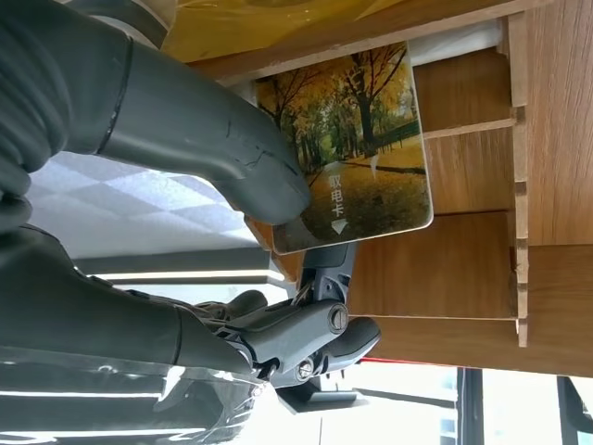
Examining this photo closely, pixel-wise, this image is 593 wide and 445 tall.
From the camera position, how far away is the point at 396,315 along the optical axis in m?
0.20

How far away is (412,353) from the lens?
0.21 meters

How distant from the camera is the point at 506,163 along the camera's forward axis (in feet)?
0.55

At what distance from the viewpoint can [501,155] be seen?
0.17m

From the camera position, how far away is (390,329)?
0.22 metres

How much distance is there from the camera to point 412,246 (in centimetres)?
20.5

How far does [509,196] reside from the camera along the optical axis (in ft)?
0.59

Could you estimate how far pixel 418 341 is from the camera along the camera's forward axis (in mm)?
210
